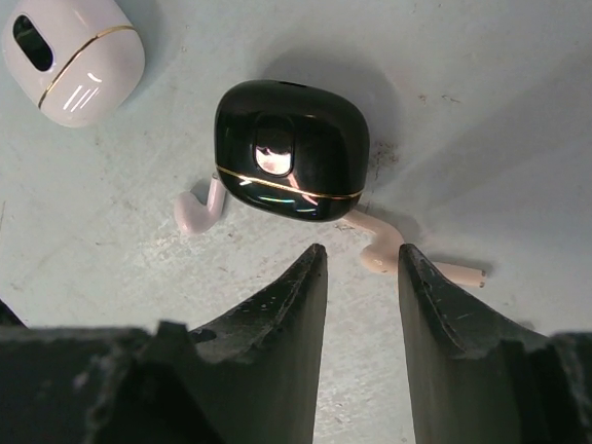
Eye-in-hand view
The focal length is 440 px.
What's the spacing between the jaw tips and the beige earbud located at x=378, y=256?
0.8 inches
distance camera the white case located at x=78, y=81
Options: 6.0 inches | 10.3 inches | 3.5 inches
6.0 inches
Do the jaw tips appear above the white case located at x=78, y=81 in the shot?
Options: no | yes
no
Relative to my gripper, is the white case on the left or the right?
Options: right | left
left
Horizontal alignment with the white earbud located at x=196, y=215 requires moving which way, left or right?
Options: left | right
left
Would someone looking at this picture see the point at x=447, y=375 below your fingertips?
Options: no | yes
yes
